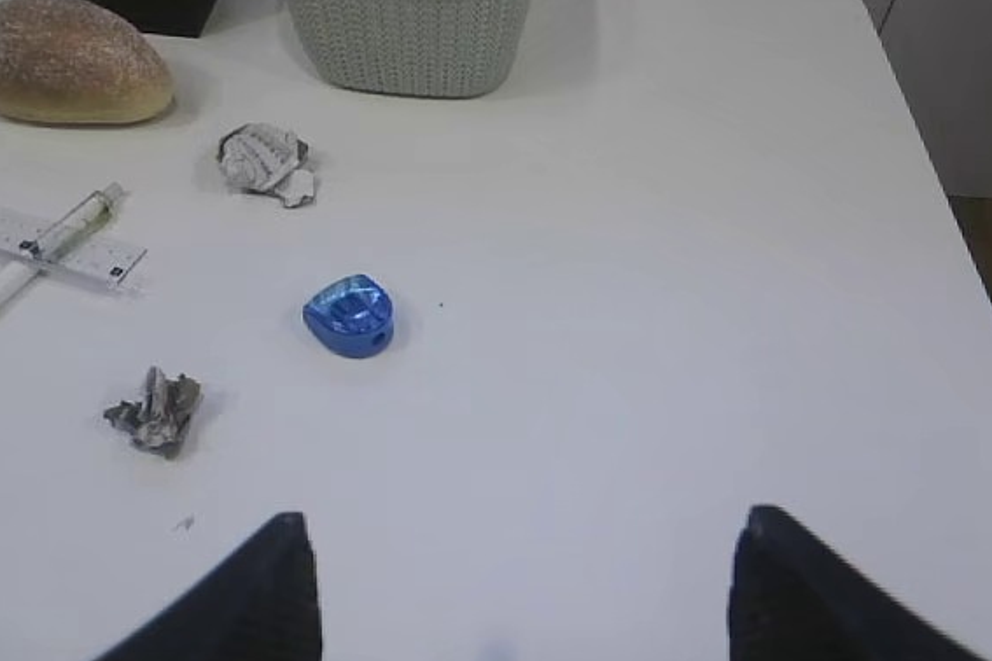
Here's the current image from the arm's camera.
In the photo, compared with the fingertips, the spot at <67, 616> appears lower.
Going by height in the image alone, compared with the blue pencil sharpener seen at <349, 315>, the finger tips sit lower.
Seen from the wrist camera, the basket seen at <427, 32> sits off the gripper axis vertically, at 1.4 inches up.
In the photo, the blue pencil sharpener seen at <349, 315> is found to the left of the gripper.
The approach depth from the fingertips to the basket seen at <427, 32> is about 16.8 inches.
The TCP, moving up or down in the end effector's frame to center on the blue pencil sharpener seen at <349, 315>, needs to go 3.1 inches down.
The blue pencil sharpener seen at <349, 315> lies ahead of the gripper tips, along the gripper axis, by 11.0 inches.
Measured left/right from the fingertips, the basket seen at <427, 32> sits 1.8 inches left.
